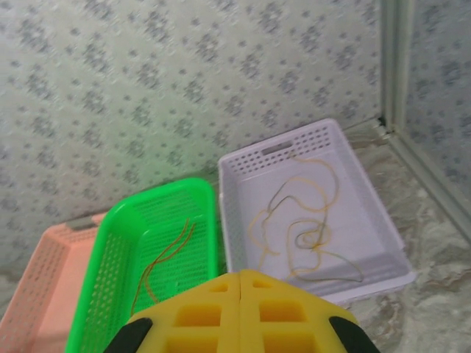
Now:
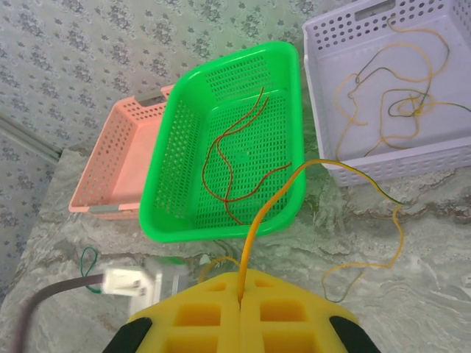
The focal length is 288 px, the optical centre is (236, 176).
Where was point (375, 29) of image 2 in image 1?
[281, 160]
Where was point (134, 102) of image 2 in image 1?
[65, 228]
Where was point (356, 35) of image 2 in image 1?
[266, 165]
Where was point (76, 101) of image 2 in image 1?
[3, 227]
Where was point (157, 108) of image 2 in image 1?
[89, 232]
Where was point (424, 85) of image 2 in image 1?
[322, 215]
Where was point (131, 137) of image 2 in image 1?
[64, 259]
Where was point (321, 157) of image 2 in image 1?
hidden
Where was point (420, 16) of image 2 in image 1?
[314, 150]
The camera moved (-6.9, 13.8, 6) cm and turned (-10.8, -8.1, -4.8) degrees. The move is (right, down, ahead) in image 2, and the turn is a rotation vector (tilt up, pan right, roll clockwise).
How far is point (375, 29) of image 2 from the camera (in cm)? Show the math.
Same point in image 1: (281, 160)
Lens distortion: small
Corrected for the turn = (281, 160) rotated by (10.8, 8.1, 4.8) degrees = (330, 109)
Shift in y = 109 - 29 = 80 px
Pixels from centre = 109 - 176 = -67 px
Depth = (focal length × move down - pixels from centre × move ahead) / shift = (288 × 13.8 - (-67) × 6) / 80 = (3974.4 - (-402)) / 80 = 4376.4 / 80 = 54.7 cm
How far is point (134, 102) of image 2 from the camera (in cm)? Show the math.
Same point in image 1: (65, 228)
Lens distortion: small
Corrected for the turn = (65, 228) rotated by (10.8, 8.1, 4.8) degrees = (116, 160)
Shift in y = 160 - 102 = 58 px
Pixels from centre = 160 - 176 = -16 px
Depth = (focal length × move down - pixels from centre × move ahead) / shift = (288 × 13.8 - (-16) × 6) / 58 = (3974.4 - (-96)) / 58 = 4070.4 / 58 = 70.2 cm
